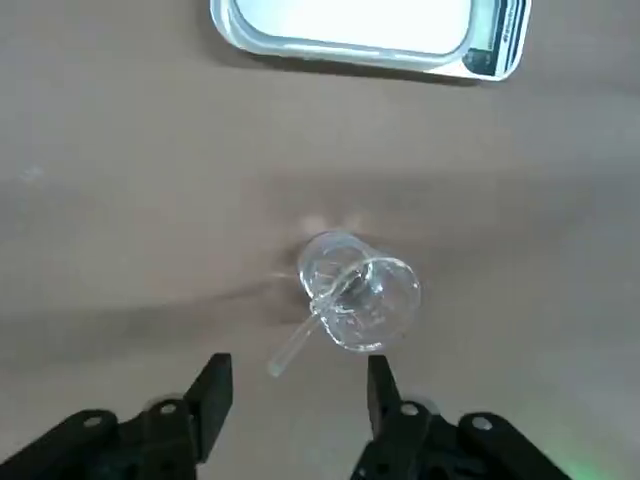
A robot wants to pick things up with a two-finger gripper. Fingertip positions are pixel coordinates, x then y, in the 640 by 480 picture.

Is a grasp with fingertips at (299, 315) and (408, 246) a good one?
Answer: Yes

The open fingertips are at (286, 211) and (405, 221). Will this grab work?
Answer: No

